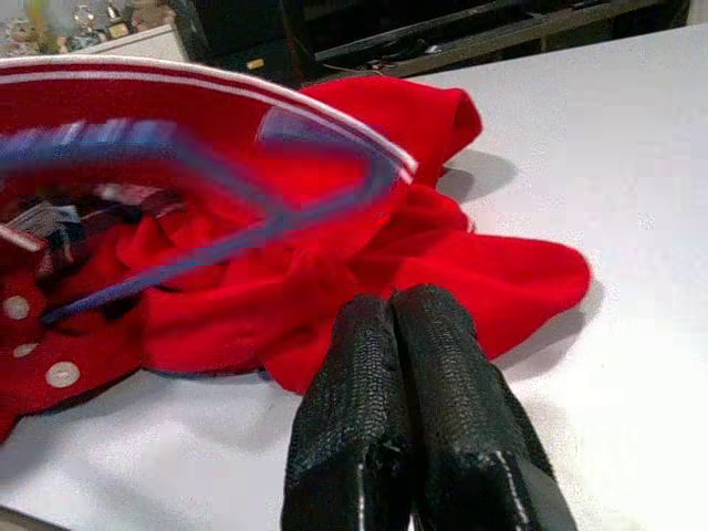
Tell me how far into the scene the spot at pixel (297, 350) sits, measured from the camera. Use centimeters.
19.2 cm
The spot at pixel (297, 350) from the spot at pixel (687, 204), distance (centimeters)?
22.8 cm
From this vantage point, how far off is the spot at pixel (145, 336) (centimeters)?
21.4 cm
